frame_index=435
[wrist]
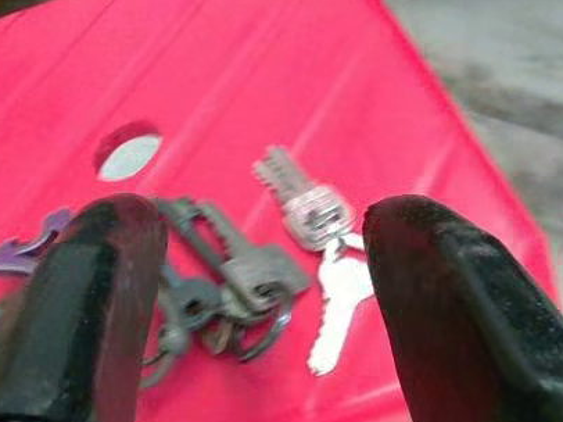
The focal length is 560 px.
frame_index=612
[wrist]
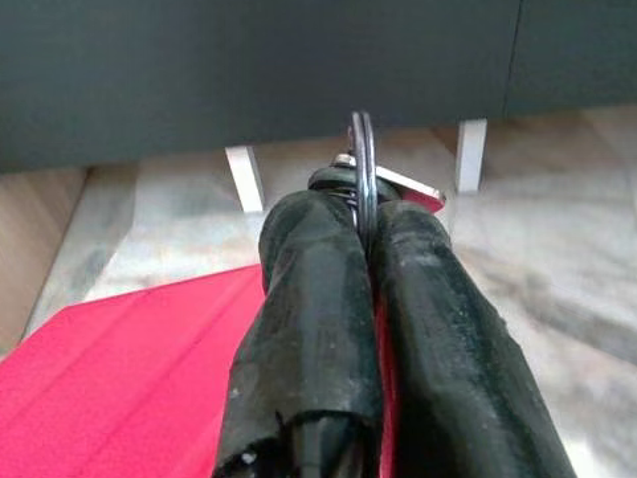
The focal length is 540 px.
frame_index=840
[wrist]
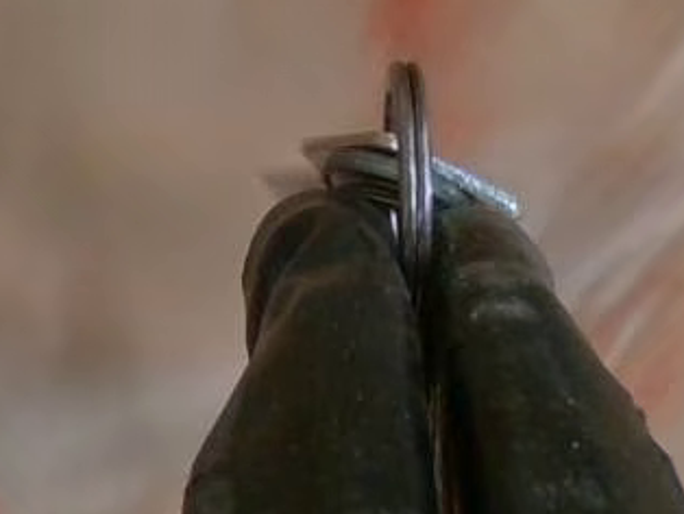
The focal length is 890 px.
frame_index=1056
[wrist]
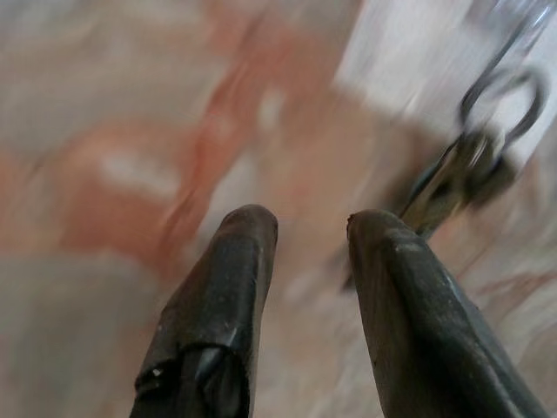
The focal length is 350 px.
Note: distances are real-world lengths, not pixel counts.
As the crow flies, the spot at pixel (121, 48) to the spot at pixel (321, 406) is 7.5 inches.
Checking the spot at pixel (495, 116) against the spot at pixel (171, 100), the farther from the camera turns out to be the spot at pixel (495, 116).
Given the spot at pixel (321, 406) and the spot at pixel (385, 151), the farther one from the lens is the spot at pixel (321, 406).
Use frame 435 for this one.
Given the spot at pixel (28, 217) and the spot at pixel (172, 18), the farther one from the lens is the spot at pixel (172, 18).
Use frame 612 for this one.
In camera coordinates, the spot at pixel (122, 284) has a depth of 36.4 inches.
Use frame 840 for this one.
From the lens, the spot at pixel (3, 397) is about 8.9 inches away.
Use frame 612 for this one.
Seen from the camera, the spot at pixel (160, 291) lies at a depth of 12.3 inches.
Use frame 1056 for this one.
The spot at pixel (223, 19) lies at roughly 4.3 inches from the camera.
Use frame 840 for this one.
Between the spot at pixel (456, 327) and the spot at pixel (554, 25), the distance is 4.7 inches.
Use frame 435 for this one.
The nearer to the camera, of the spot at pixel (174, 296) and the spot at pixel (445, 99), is the spot at pixel (174, 296).
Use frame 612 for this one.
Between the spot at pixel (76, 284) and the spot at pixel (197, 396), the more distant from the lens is the spot at pixel (76, 284).
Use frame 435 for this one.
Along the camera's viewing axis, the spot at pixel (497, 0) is 35.9 inches out.
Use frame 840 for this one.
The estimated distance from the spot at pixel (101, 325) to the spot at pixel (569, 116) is 4.7 inches.
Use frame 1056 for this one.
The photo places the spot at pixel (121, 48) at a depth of 4.1 inches.
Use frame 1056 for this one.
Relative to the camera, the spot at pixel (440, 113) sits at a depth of 5.3 inches.
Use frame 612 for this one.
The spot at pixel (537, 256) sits 33.7 inches from the camera.
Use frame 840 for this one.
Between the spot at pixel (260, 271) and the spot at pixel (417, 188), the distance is 0.7 inches.
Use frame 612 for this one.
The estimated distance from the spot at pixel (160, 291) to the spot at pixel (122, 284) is 26.0 inches.
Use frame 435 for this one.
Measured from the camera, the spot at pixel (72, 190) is 8.8 inches away.
